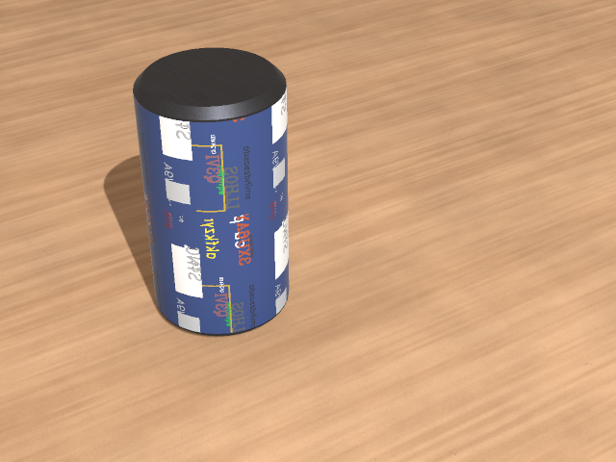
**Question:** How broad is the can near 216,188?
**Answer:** 6 cm

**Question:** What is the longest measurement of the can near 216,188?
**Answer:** 13 cm

